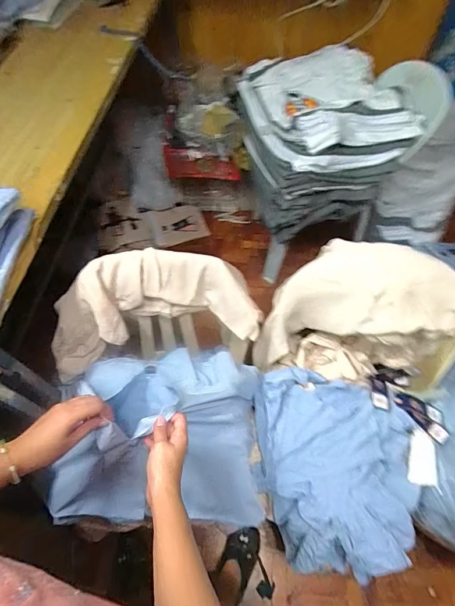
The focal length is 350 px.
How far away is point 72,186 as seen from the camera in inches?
52.89

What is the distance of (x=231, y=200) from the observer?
6.290ft

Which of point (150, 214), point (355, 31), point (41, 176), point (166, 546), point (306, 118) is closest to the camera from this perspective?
point (166, 546)

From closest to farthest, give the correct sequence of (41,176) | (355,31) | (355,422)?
1. (41,176)
2. (355,422)
3. (355,31)

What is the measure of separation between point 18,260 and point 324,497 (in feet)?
2.555

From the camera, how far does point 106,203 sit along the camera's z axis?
1.828m

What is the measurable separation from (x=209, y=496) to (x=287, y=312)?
39.3 centimetres

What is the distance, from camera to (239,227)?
1.885m

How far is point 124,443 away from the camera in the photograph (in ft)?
1.815

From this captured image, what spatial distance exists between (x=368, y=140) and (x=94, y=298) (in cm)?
93.9

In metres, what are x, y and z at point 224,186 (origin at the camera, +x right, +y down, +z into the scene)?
(-0.014, -0.615, 1.870)

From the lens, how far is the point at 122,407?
0.729m

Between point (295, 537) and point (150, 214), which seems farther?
point (150, 214)

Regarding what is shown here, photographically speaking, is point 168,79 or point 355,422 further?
point 168,79

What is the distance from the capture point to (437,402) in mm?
888

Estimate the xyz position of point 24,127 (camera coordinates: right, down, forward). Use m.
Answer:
(-0.545, -0.473, 0.953)

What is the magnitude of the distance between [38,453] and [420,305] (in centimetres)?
70.4

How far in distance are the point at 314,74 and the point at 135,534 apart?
5.497 feet

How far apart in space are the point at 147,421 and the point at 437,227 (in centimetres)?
159.3

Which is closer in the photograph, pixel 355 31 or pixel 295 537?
pixel 295 537

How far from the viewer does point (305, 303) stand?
2.519 ft

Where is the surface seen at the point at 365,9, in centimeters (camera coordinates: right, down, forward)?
(48.7, -104.2, 125.7)

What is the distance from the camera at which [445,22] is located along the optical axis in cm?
149.6
